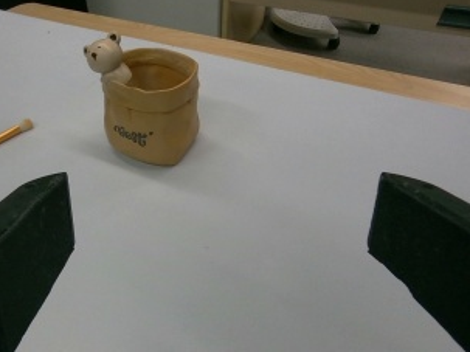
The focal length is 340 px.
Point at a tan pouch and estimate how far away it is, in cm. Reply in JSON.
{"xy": [151, 106], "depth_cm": 24.9}
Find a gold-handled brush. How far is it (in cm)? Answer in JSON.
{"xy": [25, 126], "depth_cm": 33.5}
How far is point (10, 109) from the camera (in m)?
0.366
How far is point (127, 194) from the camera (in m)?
0.273
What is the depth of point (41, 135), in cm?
33.2
